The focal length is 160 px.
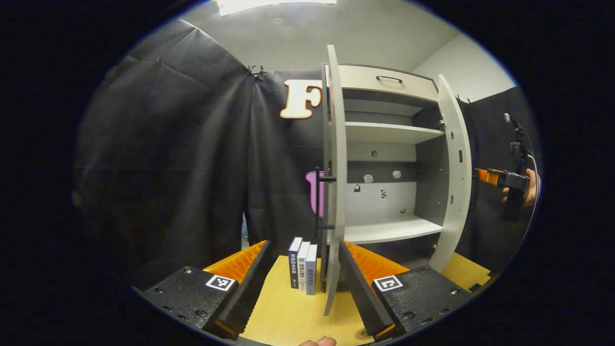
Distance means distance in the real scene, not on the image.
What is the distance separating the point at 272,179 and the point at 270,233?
0.372m

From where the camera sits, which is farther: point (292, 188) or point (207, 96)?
point (292, 188)

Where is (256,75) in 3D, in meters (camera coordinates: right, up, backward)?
(-0.359, 0.792, -0.876)

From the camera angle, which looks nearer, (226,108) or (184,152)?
(184,152)

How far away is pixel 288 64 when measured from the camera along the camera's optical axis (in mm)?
890

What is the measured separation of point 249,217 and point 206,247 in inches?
14.50

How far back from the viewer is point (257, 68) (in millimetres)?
889

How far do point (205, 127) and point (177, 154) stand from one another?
17.9 centimetres

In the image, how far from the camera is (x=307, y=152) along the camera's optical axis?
871 millimetres

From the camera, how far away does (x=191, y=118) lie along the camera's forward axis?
422 millimetres

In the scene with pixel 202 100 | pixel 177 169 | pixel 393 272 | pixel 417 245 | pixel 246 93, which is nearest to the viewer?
pixel 393 272

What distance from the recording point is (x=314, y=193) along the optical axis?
2.877ft

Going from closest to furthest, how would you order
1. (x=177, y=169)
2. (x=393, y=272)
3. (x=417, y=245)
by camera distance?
(x=393, y=272), (x=177, y=169), (x=417, y=245)

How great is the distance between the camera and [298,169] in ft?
2.882

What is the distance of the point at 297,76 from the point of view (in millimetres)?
859

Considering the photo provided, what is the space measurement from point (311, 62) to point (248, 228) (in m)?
1.348

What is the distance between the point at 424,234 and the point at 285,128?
0.910 metres

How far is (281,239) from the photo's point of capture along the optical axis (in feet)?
2.850

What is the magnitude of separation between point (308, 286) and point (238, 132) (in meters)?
0.891

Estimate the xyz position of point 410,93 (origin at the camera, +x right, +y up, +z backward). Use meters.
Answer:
(0.416, 0.363, -0.458)

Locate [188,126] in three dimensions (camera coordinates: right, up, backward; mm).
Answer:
(-419, 186, -418)

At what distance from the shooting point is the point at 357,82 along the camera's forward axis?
19.10 inches
